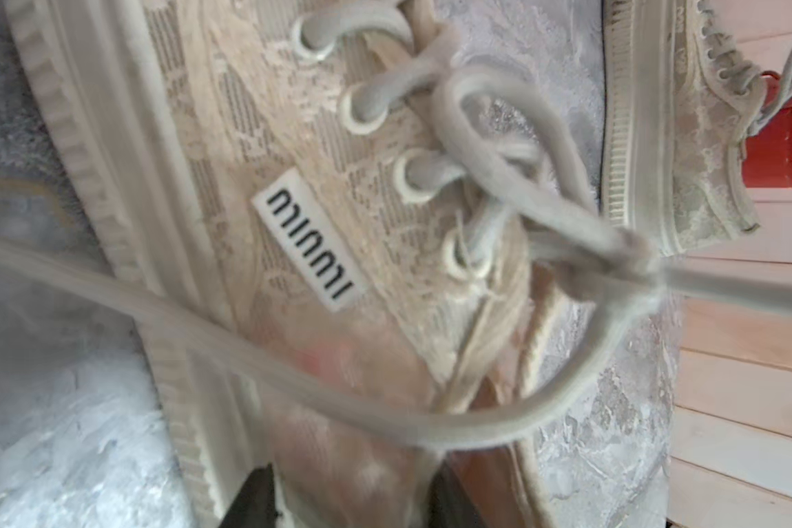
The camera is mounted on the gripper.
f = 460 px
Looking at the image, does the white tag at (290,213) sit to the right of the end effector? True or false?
False
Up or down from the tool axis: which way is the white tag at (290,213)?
Up
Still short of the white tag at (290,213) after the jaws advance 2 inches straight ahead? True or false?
False
